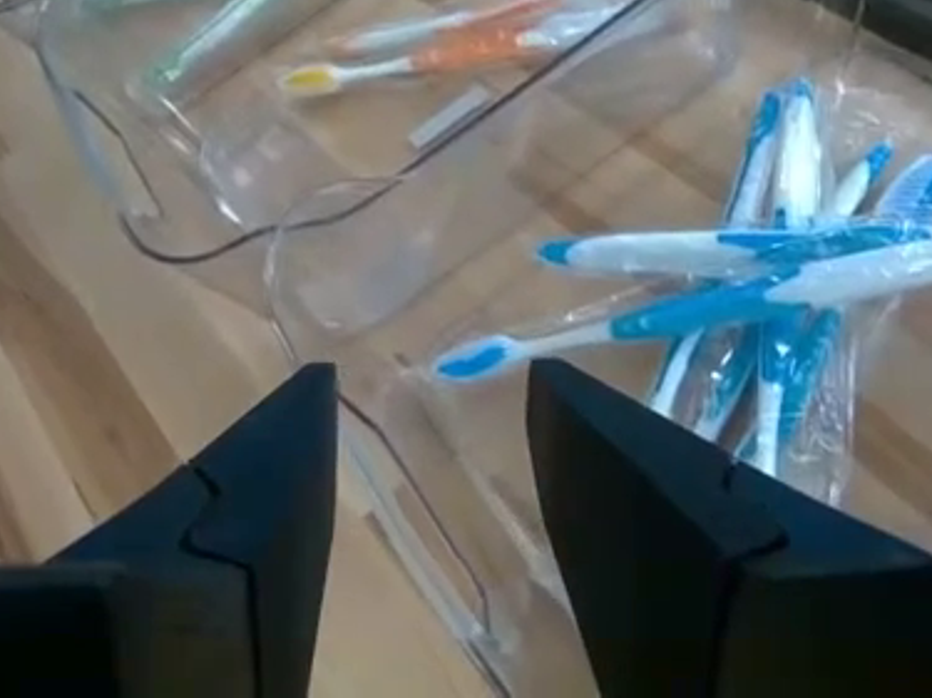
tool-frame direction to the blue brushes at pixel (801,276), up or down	down
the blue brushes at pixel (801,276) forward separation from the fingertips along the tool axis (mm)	126
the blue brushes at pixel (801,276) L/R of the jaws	right
